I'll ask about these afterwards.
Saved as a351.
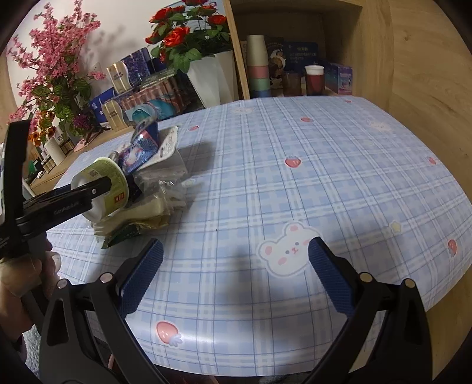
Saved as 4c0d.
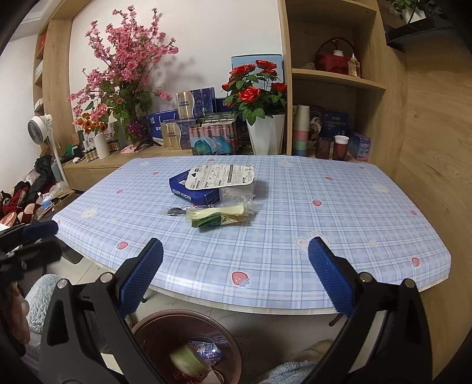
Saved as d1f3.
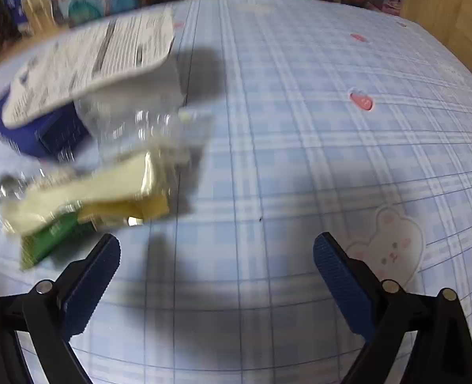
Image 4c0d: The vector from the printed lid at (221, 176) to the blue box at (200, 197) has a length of 8 centimetres.
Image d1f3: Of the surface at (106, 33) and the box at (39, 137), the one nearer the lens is the box at (39, 137).
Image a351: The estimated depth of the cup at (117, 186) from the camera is 20 centimetres.
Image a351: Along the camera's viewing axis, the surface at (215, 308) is 14 centimetres out.
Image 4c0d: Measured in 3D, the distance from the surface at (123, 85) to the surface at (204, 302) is 124 centimetres.
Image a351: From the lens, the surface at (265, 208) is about 22 centimetres away.
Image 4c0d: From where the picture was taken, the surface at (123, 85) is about 85 centimetres away.
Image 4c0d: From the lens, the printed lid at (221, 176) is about 45 centimetres away.
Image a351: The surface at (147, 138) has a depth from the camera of 23 centimetres.
